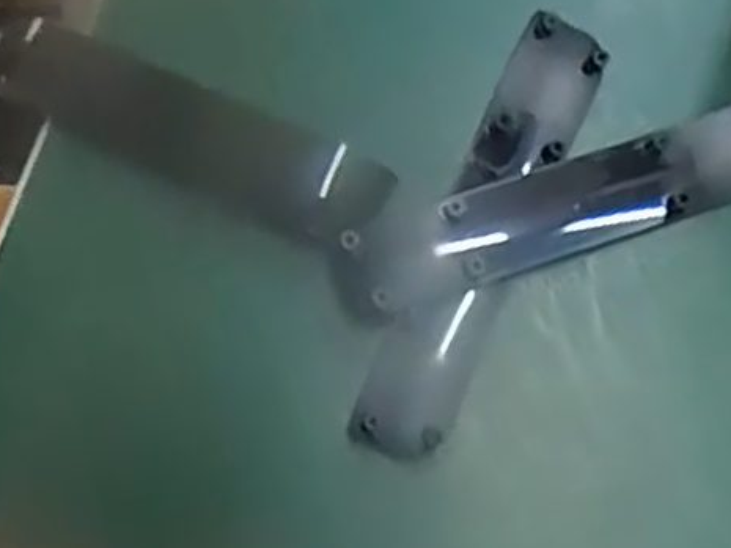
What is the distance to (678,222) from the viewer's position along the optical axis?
0.242 m

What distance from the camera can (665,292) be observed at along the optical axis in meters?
0.241

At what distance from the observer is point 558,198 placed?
0.792 feet

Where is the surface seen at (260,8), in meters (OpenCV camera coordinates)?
(-0.034, -0.086, 0.344)

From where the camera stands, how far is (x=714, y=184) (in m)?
0.243

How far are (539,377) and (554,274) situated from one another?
23mm

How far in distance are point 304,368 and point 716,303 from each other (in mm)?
93

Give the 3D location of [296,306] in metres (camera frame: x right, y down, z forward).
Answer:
(-0.016, 0.008, 0.242)

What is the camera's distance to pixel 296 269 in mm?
243

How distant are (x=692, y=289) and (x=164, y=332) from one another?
0.120 m

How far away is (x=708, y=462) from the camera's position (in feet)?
0.775

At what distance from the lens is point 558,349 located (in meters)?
0.238

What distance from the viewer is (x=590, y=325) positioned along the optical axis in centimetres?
23.9

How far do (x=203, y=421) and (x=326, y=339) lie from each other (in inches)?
1.32

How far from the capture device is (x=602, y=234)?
0.784ft

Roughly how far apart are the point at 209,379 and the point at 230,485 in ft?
0.080

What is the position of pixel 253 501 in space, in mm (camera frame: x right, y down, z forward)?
(-25, 51, 237)
